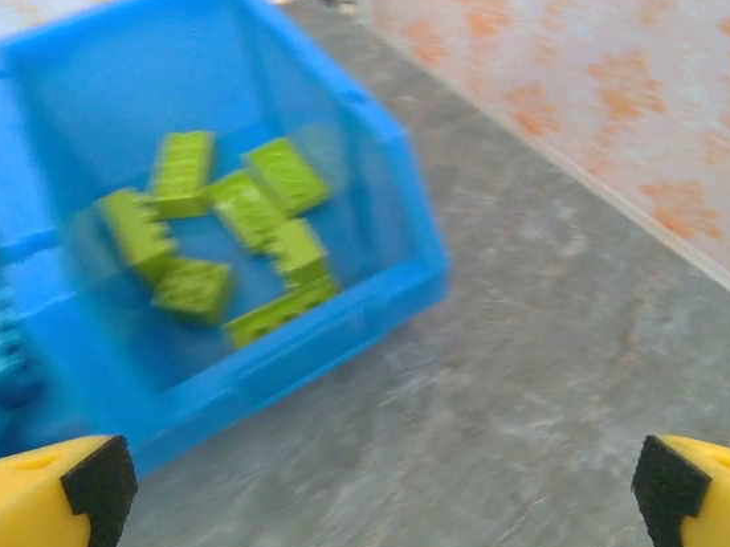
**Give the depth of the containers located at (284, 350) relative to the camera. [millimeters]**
approximately 230 mm

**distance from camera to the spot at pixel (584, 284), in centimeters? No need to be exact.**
approximately 30 cm

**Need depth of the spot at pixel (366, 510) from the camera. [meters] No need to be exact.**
approximately 0.24 m

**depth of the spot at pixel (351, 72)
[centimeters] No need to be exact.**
approximately 43 cm

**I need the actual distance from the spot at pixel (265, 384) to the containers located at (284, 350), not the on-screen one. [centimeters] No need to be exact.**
approximately 2 cm

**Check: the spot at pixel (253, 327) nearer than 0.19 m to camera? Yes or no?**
no

